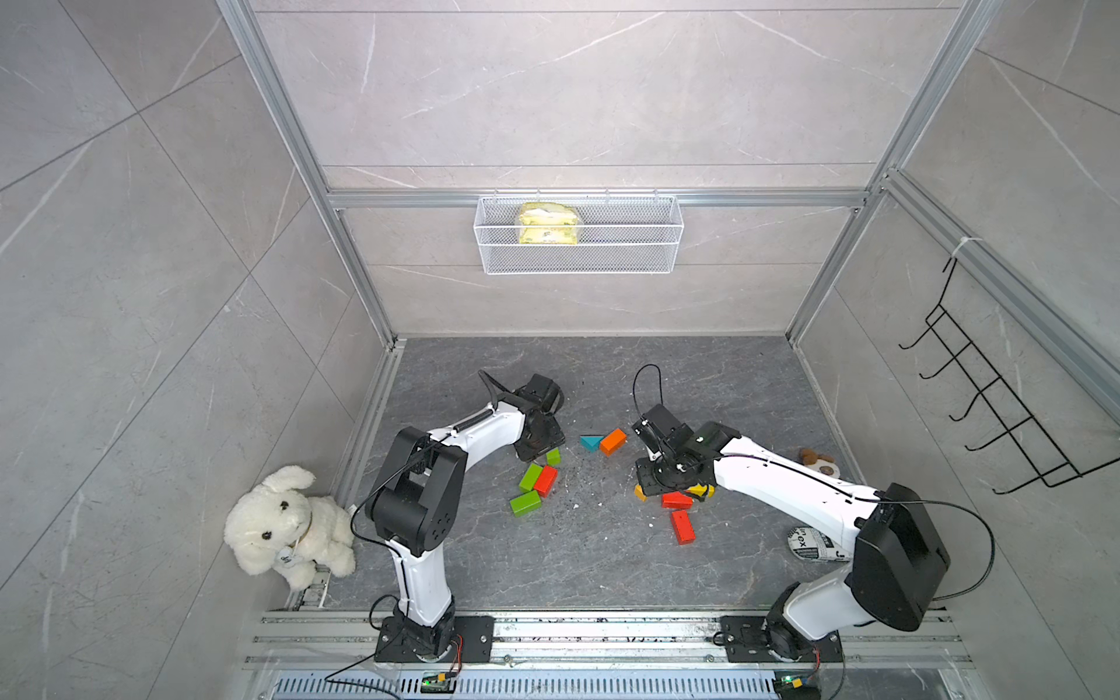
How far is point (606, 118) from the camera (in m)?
0.822
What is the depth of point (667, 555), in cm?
84.6
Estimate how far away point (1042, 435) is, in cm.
60.4
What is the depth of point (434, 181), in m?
0.922
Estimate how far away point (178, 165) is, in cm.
60.5
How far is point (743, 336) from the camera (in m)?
1.236
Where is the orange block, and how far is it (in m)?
(614, 441), 0.981 m
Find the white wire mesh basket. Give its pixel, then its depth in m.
(613, 239), 0.901 m
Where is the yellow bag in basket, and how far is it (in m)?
(541, 223), 0.892 m
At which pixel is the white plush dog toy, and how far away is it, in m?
(276, 526), 0.712 m
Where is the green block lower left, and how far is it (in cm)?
(521, 505), 88.7 cm
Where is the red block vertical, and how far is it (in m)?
(683, 529), 0.869 m
